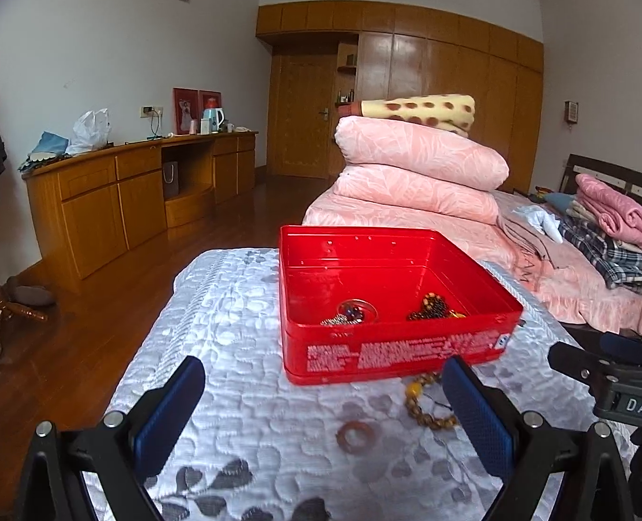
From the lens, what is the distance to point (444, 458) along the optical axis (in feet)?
0.56

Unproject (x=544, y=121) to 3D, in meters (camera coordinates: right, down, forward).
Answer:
(2.632, -1.717, 2.393)

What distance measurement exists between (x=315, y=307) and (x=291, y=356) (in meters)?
0.13

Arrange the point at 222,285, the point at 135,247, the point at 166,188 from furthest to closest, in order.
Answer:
the point at 166,188
the point at 135,247
the point at 222,285

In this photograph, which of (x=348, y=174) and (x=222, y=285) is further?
(x=348, y=174)

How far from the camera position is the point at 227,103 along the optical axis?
281.2 centimetres

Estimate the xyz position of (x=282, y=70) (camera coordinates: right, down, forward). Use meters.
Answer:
(-0.549, -2.756, 3.523)

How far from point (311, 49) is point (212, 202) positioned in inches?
112.05

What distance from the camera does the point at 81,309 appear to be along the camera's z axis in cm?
102.9

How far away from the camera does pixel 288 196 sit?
293.9 cm

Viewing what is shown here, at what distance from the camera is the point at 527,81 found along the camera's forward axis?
2.33 metres

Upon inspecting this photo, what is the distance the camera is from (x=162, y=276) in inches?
52.85

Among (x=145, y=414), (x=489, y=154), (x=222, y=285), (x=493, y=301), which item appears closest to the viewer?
(x=145, y=414)

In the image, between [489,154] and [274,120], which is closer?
[489,154]

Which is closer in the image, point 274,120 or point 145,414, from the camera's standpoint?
point 145,414

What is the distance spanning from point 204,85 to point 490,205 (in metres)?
2.74

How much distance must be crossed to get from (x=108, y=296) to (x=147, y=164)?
31.59 inches

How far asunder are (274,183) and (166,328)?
3384 millimetres

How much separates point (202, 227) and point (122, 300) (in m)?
0.93

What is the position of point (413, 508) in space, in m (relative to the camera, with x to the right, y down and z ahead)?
(0.061, 0.163, 0.133)

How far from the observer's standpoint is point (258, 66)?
3.23 meters

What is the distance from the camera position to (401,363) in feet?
0.79

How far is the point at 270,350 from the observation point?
274mm
